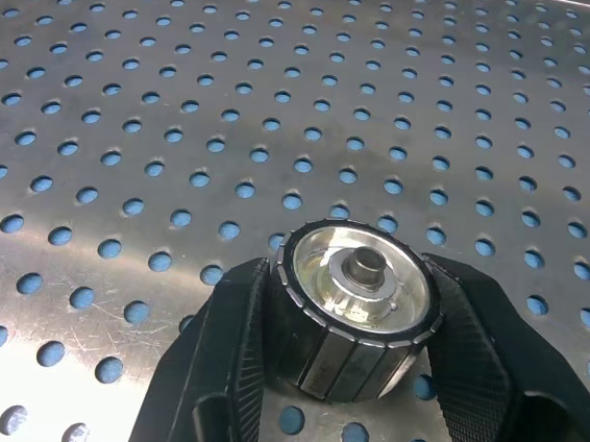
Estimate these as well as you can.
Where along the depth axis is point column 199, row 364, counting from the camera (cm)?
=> 6.2 centimeters
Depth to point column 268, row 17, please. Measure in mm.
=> 203 millimeters
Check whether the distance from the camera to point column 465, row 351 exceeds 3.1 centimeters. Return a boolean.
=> true
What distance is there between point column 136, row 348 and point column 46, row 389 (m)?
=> 0.022 meters
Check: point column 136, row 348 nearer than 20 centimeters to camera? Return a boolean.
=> true
